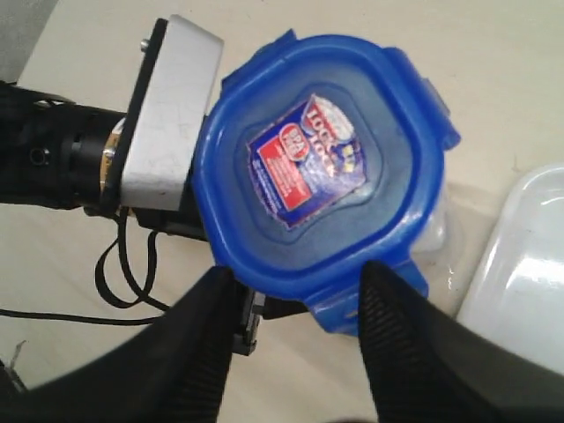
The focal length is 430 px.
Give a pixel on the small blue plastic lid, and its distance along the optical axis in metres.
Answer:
(322,167), 0.130 metres

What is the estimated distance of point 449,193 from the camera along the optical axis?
0.940 feet

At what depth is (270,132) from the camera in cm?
13.9

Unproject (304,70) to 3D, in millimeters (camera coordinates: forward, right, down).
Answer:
(139, 7, -39)

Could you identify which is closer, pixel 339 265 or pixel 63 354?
pixel 339 265

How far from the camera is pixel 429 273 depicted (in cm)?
28.1

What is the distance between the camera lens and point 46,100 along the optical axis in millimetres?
224

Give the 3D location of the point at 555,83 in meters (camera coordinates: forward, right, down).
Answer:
(0.275, 0.172, -0.069)

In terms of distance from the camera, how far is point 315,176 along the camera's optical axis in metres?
0.130

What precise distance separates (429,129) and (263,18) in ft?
1.019

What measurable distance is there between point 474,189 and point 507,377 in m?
0.238

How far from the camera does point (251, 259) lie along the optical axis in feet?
0.437

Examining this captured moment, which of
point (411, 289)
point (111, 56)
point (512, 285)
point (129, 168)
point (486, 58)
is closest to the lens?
point (411, 289)

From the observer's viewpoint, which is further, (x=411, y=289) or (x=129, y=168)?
(x=129, y=168)

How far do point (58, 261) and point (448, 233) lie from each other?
362 millimetres

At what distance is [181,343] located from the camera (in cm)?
7.6

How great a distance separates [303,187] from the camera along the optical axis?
0.131 metres

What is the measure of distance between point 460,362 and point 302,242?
0.215 feet
